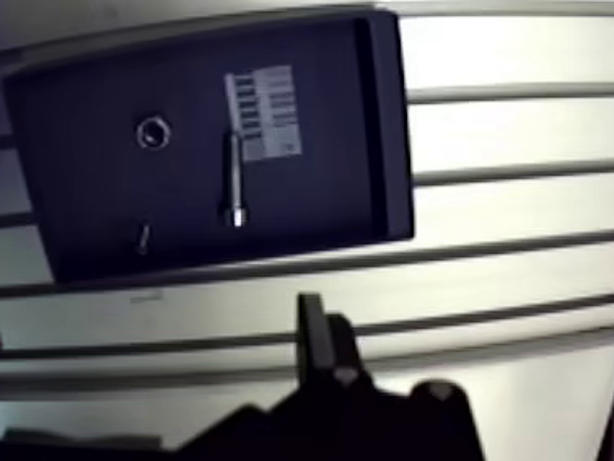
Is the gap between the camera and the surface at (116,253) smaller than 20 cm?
No.
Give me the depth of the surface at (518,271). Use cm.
39.6 cm.
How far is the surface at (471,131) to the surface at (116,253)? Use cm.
22.3 cm.
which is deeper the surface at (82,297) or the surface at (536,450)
The surface at (536,450).
